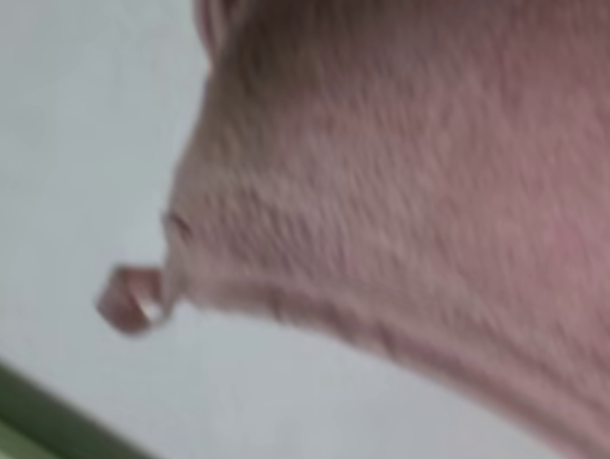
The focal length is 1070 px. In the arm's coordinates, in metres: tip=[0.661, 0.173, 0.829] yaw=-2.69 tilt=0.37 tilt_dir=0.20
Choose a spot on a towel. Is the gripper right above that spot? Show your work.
Towel: at (490, 64)
Spot straight below the gripper: (384, 181)
Gap right in the image ≈ 0.017 m
Gap up in the image ≈ 0.024 m
Image right, in the arm's axes = (cos(yaw), sin(yaw)) = (cos(-2.69), sin(-2.69)) = (-0.900, -0.436)
Image up, in the arm's axes = (-sin(yaw), cos(yaw)) = (0.436, -0.900)
Move = gap right × image right + gap up × image up = 0.017 × (-0.900, -0.436) + 0.024 × (0.436, -0.900) = (-0.005, -0.029) m
Target = tip + move = (0.661, 0.173) + (-0.005, -0.029) = (0.656, 0.144) m
Length of the move = √((-0.005)² + (-0.029)²) = 0.029 m
Lined up (within 0.02 m)? 0.029 ≥ 0.02, so no
